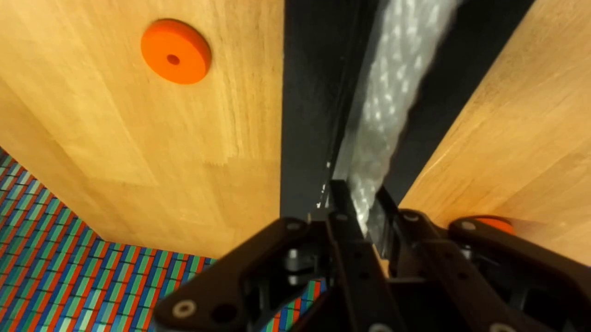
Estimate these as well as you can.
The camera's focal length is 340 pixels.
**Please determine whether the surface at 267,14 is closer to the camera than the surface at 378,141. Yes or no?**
No

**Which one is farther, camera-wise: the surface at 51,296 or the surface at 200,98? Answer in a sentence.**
The surface at 51,296 is farther.

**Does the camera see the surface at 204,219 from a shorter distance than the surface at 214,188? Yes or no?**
No

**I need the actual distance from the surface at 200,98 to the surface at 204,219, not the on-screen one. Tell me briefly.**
approx 8 inches

